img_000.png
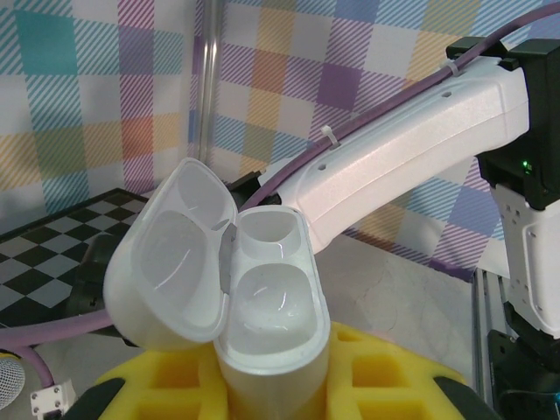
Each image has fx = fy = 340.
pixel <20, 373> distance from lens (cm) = 33.7
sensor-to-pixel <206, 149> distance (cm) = 95.3
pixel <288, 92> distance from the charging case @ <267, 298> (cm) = 80.3
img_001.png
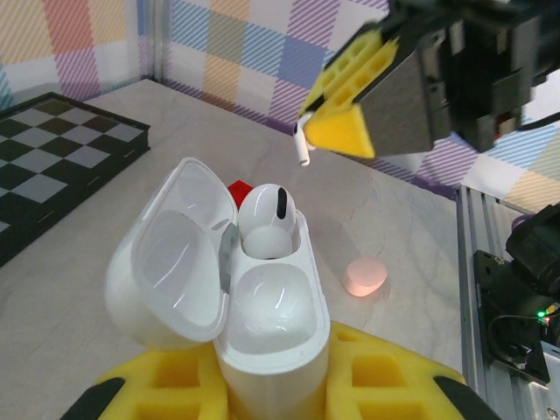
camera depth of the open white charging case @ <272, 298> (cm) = 6.5
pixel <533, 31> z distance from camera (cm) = 13.7
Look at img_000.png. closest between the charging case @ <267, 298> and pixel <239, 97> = charging case @ <267, 298>
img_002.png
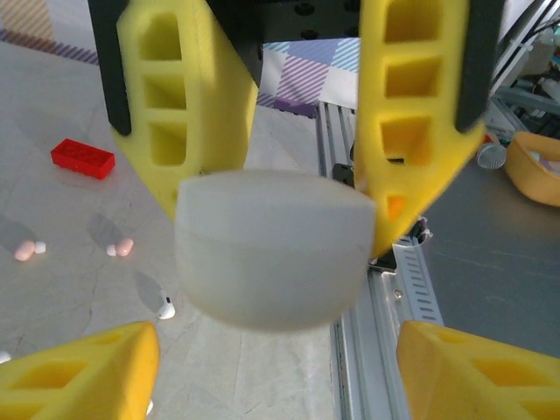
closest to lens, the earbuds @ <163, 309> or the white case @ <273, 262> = white case
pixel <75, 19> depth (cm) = 62.6
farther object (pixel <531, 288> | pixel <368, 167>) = pixel <531, 288>
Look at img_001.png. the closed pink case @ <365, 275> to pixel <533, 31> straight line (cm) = 31.9
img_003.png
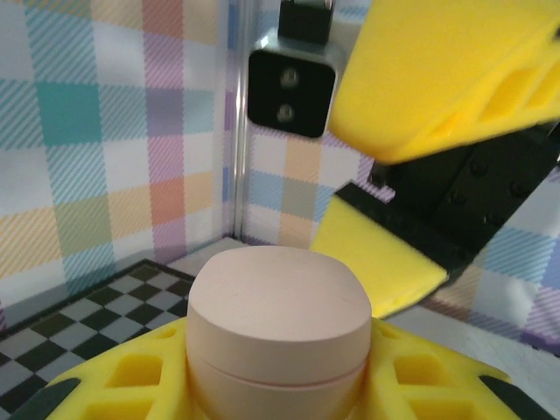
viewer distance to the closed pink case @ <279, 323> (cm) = 5.8
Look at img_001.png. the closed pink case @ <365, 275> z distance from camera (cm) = 41.7
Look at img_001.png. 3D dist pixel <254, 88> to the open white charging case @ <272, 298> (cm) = 76.6
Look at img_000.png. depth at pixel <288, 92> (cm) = 81.2
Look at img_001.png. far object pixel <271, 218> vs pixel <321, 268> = pixel <321, 268>
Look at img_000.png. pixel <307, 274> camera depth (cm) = 7.1
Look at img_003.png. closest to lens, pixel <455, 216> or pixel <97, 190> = pixel <455, 216>
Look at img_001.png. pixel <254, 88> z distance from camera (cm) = 77.2
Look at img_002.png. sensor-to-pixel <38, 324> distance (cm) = 29.7
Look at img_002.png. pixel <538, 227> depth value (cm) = 59.2
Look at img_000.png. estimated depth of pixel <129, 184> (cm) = 78.0
